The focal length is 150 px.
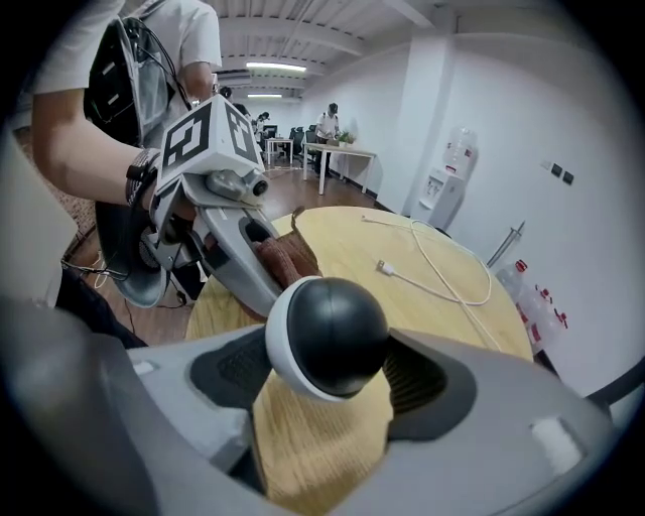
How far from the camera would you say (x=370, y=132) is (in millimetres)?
2167

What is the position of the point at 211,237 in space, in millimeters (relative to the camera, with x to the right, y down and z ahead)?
(-83, -11, 94)

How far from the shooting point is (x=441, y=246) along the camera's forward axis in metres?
0.342

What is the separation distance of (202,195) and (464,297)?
1.300ft

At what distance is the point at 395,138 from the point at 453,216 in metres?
1.194

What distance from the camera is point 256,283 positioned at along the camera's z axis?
3.93 inches

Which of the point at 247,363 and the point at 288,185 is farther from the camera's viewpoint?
the point at 288,185

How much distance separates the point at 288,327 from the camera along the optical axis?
0.292ft

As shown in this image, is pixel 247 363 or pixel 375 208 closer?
pixel 247 363

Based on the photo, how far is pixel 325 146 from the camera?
2.153 m

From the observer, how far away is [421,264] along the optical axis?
278 millimetres

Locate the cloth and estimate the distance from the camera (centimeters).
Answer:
[285, 260], 11.8 centimeters

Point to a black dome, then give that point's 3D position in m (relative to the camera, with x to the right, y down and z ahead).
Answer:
(332, 330), at (0.003, 0.046, 0.086)

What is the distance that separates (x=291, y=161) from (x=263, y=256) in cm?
510.7

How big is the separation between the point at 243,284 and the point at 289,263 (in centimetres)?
3.9

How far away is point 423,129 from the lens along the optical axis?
121.4cm

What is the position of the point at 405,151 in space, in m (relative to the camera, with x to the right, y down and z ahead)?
(0.957, -1.230, 1.518)

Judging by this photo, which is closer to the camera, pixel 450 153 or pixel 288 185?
pixel 450 153

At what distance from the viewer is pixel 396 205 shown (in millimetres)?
1891
